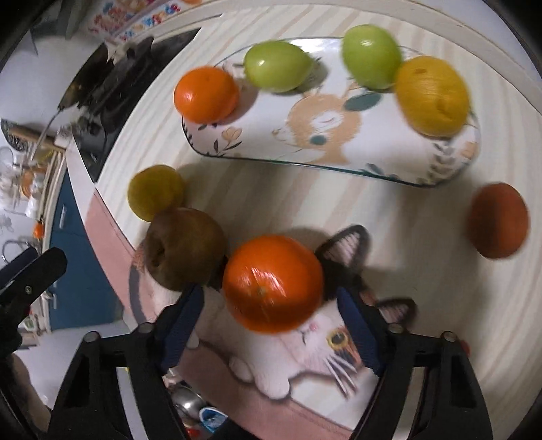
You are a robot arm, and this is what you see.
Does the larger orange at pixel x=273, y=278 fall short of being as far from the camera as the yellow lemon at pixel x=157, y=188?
Yes.
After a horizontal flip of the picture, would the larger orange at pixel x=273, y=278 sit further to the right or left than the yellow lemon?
Left.
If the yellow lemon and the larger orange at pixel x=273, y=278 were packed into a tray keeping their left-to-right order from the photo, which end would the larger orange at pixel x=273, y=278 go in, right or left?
Right.
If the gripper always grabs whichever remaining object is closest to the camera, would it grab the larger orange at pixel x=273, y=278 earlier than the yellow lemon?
Yes.
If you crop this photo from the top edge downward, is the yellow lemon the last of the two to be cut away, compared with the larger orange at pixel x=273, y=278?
No.
